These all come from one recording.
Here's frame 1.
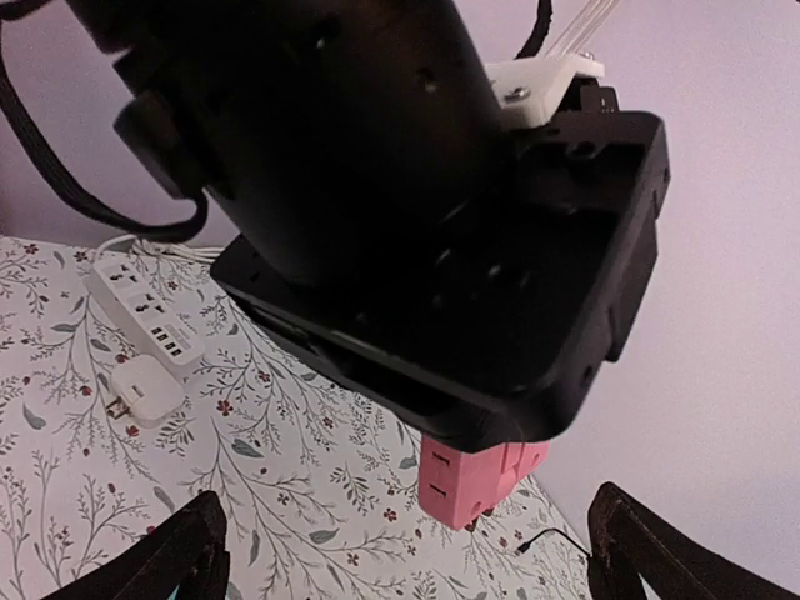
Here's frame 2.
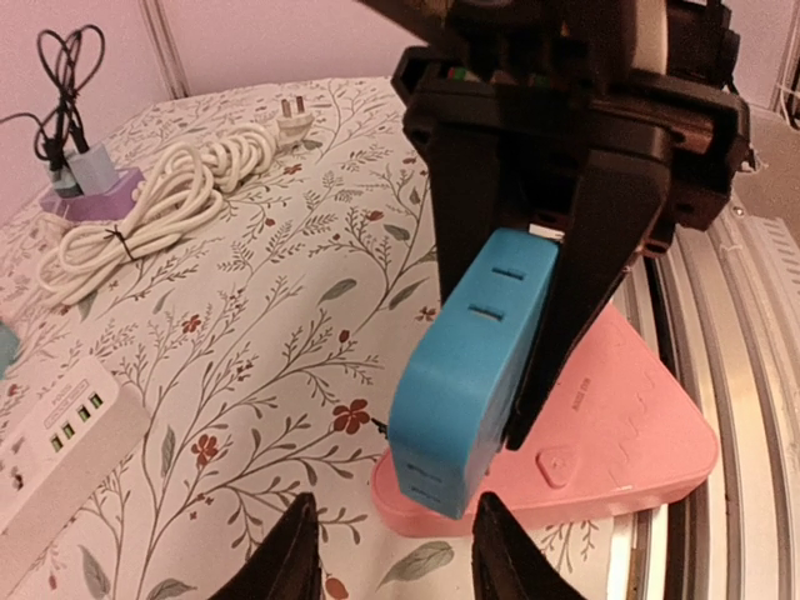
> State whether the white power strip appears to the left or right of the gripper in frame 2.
Left
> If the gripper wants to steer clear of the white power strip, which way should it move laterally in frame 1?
Right
